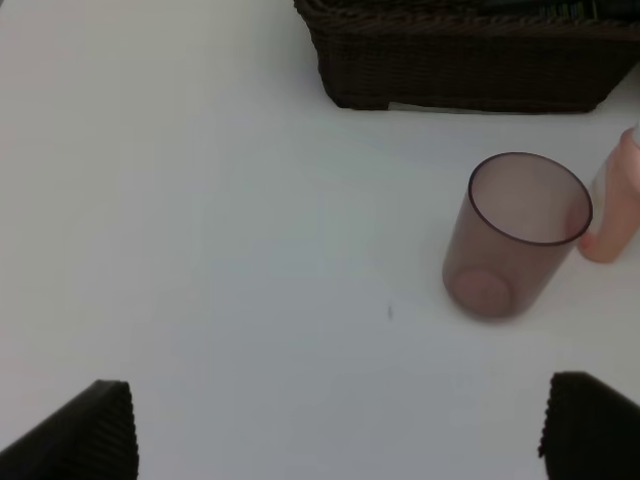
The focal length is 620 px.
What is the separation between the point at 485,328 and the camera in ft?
1.422

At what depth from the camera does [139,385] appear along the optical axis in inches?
15.57

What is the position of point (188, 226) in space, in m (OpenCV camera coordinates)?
(-0.100, -0.010, 0.476)

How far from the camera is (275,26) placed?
637 mm

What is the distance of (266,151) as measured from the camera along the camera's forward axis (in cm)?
52.9

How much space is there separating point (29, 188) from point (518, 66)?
39.8 centimetres

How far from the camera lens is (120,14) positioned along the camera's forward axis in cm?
63.7

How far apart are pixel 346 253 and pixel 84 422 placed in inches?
14.76

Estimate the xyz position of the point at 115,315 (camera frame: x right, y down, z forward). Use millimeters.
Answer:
(-139, 51, 426)

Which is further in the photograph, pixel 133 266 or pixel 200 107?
pixel 200 107

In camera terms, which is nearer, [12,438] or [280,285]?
[12,438]

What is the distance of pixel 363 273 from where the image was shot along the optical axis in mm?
457

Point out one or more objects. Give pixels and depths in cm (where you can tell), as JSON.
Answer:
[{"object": "mauve cup", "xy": [517, 234]}, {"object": "dark brown basket", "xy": [472, 62], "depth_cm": 49.9}, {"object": "pink white-capped bottle", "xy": [616, 209], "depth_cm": 43.5}]

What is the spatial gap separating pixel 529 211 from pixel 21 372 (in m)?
0.341

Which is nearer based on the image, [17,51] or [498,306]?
[498,306]

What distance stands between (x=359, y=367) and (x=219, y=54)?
1.144 ft

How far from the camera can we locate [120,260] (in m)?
0.453

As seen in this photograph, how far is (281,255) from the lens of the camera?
0.464 metres
